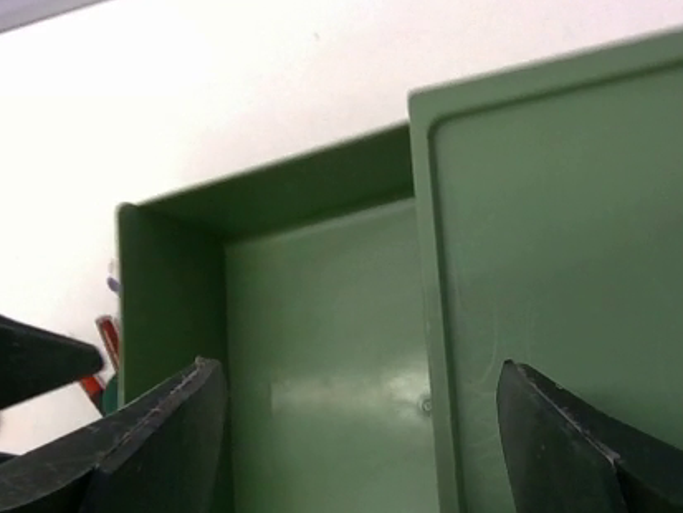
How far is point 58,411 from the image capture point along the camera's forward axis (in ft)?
1.685

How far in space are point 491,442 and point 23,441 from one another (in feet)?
1.521

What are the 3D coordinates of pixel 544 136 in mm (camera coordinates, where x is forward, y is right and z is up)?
(193, 60, 35)

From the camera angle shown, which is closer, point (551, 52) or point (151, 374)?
point (151, 374)

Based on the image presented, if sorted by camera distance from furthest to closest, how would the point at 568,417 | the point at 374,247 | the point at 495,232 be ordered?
the point at 374,247, the point at 495,232, the point at 568,417

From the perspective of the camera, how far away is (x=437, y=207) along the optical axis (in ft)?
0.664

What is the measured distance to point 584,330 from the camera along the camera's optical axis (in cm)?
17.6

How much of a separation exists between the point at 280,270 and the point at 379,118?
0.204m

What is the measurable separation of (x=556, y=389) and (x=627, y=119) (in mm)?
100

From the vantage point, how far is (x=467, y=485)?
0.179m

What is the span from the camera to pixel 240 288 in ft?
1.005

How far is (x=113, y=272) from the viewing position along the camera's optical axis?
52.7cm

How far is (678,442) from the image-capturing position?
16.0 centimetres

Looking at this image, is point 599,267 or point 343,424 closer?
point 599,267

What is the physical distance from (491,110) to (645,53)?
0.045 m

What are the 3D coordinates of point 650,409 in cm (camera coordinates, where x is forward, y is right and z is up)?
(16.4, 8.0, -4.0)

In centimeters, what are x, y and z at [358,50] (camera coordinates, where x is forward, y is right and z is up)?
(48.7, 1.3, 15.2)

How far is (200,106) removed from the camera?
0.534 metres

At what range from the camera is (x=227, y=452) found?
284mm

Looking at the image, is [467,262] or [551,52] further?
[551,52]

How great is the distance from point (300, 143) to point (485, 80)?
0.297 metres

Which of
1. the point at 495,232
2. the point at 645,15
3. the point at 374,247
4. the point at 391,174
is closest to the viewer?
the point at 495,232

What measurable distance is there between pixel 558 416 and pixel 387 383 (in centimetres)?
16.6
